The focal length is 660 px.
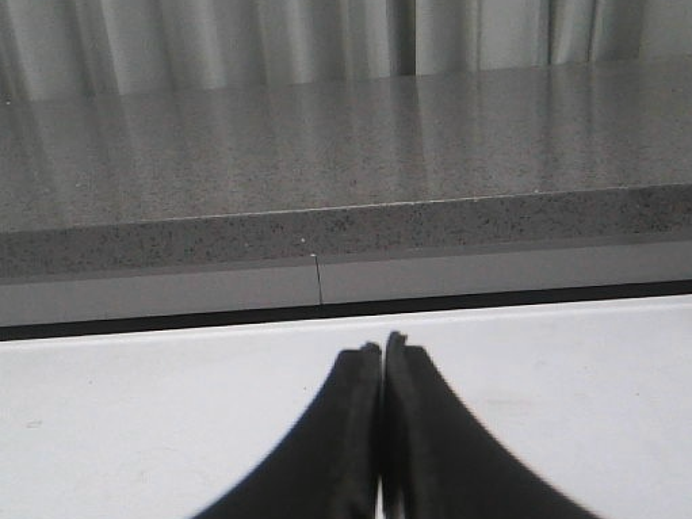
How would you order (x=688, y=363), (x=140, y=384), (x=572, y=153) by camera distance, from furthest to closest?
(x=572, y=153), (x=140, y=384), (x=688, y=363)

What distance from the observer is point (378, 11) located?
3.479 feet

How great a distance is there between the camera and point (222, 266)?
539mm

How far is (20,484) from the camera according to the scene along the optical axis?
0.404 m

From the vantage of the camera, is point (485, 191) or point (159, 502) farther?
point (485, 191)

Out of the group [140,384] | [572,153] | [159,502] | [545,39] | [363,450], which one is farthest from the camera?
[545,39]

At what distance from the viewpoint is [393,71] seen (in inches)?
43.43

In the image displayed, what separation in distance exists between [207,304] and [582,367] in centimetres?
29.7

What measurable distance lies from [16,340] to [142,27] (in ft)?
2.315

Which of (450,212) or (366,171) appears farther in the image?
(366,171)

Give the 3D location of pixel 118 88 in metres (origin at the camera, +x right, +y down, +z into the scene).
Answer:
(-0.382, -0.288, 1.138)

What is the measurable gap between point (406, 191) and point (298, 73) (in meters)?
0.667

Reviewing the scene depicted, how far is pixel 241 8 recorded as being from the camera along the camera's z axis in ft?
3.619

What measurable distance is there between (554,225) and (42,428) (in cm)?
38.4

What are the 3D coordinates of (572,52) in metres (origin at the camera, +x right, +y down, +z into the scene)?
(0.369, -0.338, 1.062)

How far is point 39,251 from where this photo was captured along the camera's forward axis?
0.531 meters

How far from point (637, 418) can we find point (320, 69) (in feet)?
2.836

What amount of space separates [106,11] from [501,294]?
2.782ft

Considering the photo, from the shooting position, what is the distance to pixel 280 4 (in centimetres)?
108.5

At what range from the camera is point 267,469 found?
8.1 centimetres

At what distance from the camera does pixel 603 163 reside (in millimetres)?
544

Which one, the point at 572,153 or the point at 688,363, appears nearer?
the point at 688,363

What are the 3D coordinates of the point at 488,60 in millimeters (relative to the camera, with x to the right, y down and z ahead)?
(236, -331, 1086)
